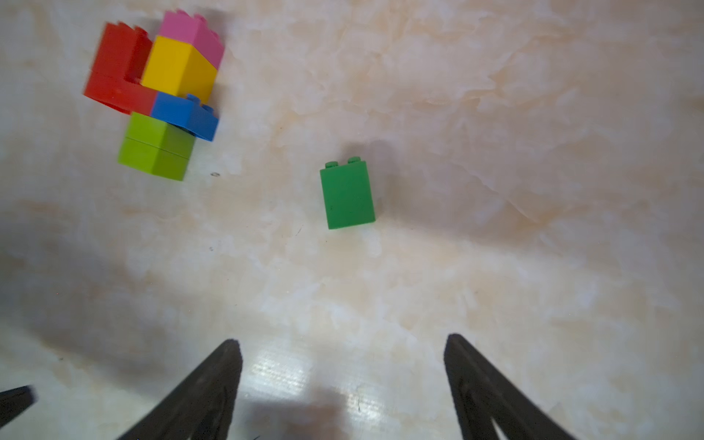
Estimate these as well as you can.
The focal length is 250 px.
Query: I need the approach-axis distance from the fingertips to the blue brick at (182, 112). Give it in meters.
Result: 0.131 meters
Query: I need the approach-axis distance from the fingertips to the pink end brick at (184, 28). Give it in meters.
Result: 0.162 meters
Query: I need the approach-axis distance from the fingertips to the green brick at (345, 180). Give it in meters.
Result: 0.094 meters
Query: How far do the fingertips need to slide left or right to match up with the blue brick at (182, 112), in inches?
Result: 4.8 inches to the left
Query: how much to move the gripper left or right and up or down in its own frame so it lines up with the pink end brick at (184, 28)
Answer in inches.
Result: 4.8 inches to the left, then 4.7 inches up
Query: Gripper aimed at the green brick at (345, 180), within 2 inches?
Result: yes
